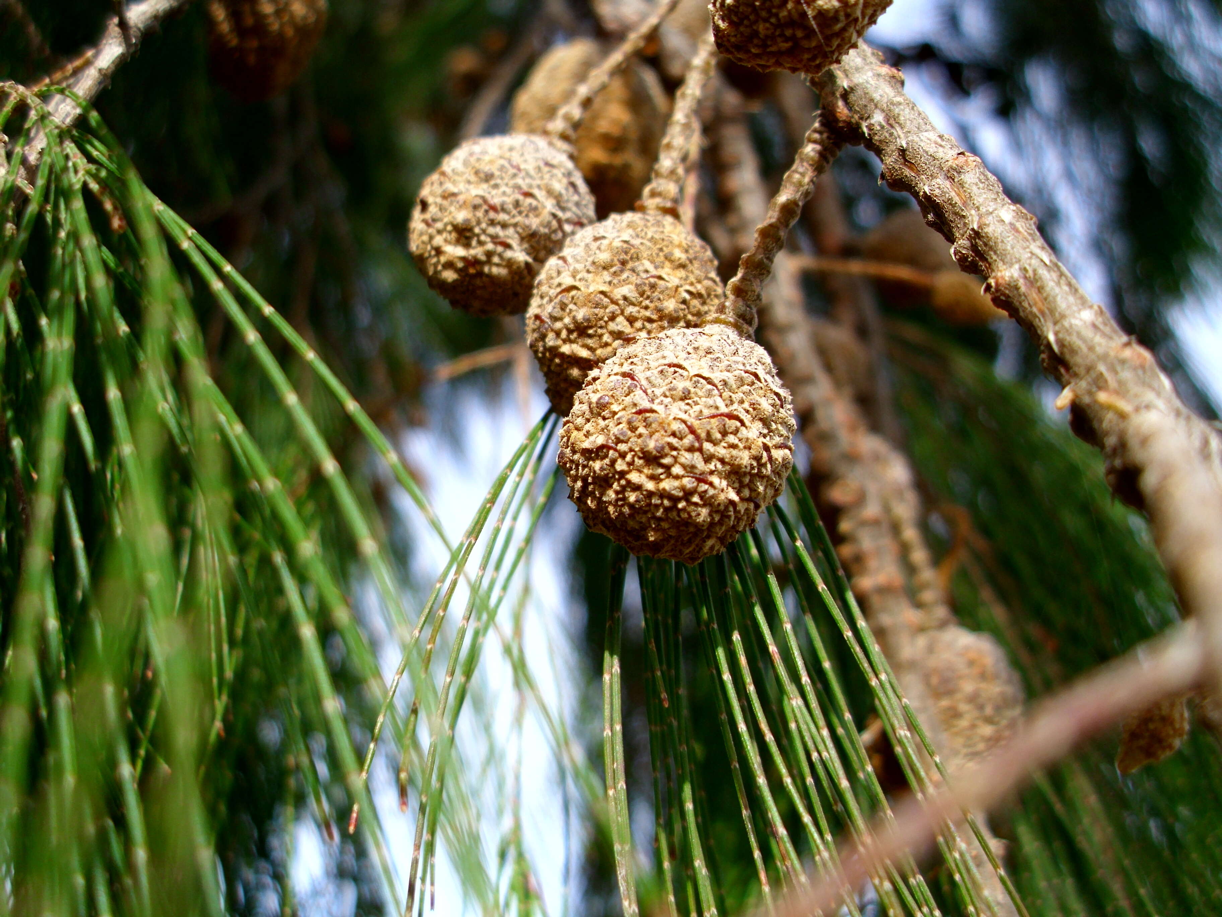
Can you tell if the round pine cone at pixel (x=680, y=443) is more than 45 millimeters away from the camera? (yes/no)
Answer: yes
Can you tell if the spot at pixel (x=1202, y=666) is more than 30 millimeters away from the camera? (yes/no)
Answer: yes
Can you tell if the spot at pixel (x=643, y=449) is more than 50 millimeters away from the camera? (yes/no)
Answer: yes
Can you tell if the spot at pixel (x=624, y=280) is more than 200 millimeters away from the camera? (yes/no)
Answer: no
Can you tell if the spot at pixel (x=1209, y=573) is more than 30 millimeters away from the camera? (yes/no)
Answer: yes
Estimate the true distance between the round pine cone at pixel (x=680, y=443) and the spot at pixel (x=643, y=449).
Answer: 0.3 centimeters
